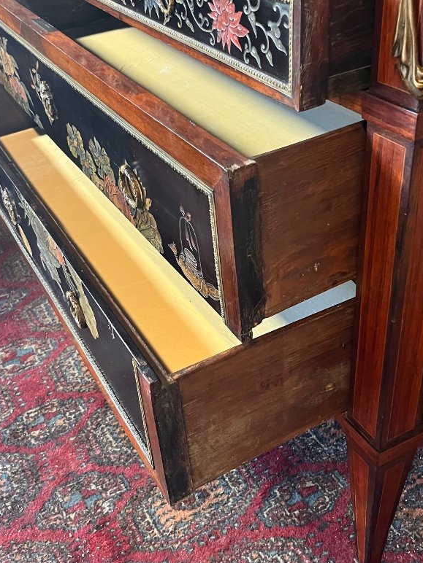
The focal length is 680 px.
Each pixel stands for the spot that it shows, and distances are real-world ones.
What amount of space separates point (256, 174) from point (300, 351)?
0.23 m

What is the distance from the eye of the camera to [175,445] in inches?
25.5

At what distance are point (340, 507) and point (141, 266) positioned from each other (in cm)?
45

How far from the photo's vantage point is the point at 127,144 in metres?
0.73

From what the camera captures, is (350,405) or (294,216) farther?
(350,405)

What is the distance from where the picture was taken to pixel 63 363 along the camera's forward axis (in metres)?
1.29

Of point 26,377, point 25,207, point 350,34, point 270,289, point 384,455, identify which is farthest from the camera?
point 26,377

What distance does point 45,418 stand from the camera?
1172 mm

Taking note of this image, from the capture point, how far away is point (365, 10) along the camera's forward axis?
1.65 ft

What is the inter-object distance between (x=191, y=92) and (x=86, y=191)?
1.13ft

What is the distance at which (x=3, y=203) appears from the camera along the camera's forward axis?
1204 mm

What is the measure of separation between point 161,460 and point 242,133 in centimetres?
33

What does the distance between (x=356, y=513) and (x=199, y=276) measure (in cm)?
39

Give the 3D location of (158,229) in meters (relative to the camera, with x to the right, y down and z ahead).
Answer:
(-0.06, -0.06, 0.74)

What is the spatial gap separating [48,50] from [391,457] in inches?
26.4

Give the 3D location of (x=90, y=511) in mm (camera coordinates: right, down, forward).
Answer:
(-178, 338, 1003)

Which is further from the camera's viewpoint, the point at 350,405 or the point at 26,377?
the point at 26,377

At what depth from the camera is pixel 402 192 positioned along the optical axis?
56cm

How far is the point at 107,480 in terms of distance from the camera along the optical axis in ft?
3.44

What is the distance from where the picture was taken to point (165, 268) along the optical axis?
0.88m

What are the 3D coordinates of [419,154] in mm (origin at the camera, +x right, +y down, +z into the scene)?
(166, -102, 537)

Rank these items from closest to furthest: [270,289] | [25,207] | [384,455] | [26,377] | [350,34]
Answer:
[350,34], [270,289], [384,455], [25,207], [26,377]

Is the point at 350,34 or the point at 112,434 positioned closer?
the point at 350,34
